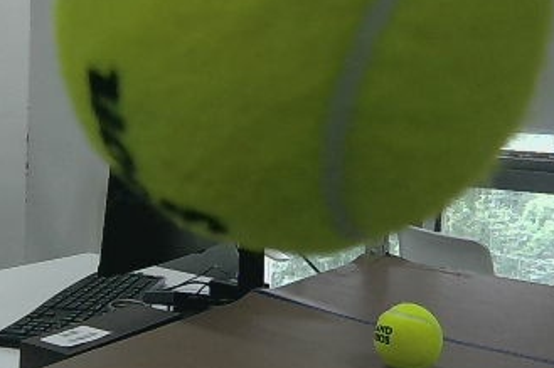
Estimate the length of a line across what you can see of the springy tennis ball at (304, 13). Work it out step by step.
Actual span ≈ 7.8 cm
Edges: (56, 13), (549, 13)
Span in pixels = 549 − 56 = 493 px
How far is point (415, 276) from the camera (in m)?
1.209
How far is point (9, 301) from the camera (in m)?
1.341
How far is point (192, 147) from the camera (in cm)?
11.7
